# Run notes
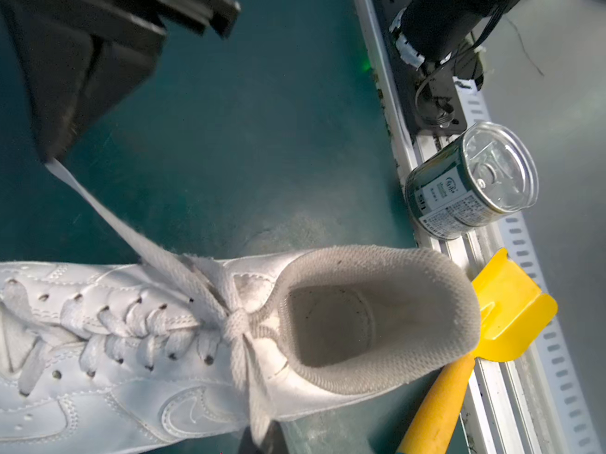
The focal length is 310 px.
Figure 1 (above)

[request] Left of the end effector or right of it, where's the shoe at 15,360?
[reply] Left
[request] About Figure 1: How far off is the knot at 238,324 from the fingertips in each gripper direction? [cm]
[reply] 0.7 centimetres left, 1.7 centimetres up and 2.9 centimetres forward
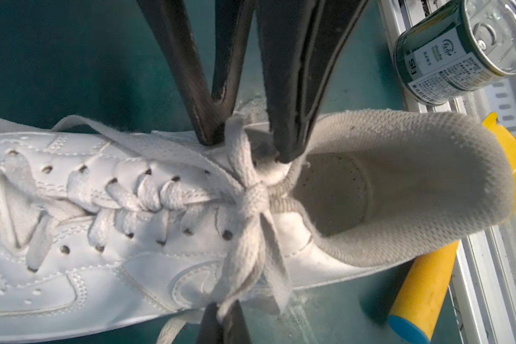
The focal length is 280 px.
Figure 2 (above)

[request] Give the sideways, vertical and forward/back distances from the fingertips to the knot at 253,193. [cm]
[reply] 1.1 centimetres right, 3.4 centimetres up and 1.4 centimetres forward
